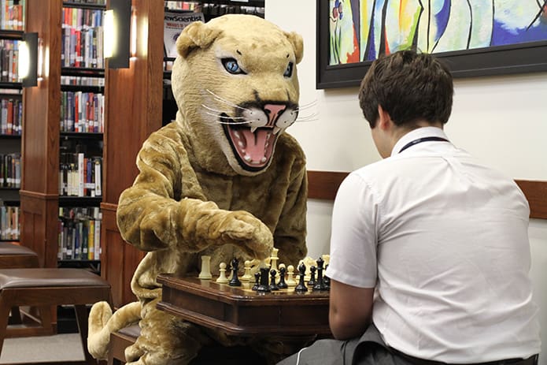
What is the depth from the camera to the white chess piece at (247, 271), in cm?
249.4
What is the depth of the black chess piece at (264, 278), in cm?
234.0
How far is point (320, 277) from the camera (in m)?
2.422
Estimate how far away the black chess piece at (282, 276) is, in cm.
241.2
